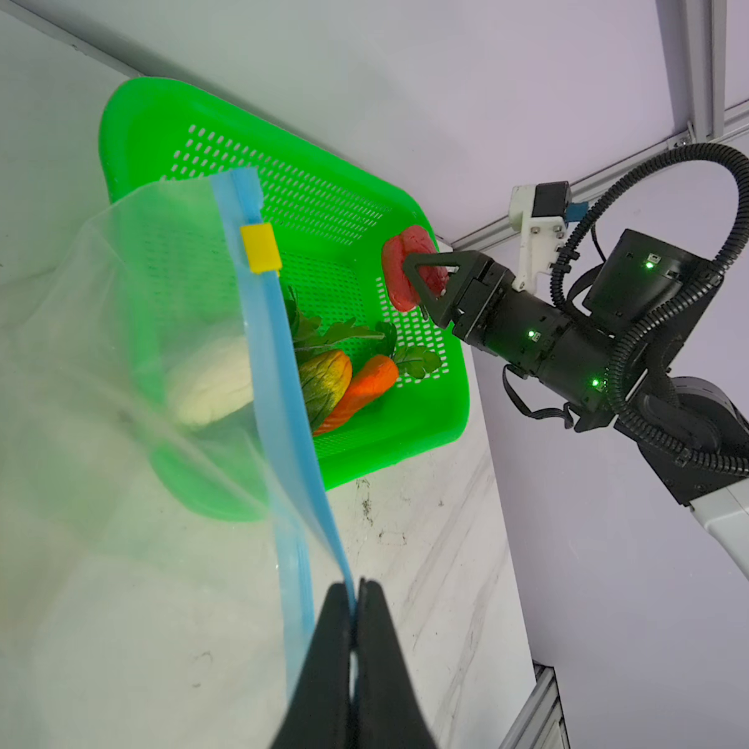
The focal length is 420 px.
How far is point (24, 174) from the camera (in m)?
0.281
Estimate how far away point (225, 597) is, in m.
0.322
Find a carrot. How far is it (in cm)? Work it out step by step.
Position in the image: (377, 376)
Endpoints: (325, 432), (392, 360)
Size in pixels = √((392 - 325)² + (432 - 360)²) = 98 px
Actual size ≈ 10.8 cm
Distance from the camera = focal length × actual size / size in pixels = 420 × 10.8 / 98 = 46.3 cm
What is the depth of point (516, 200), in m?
0.369
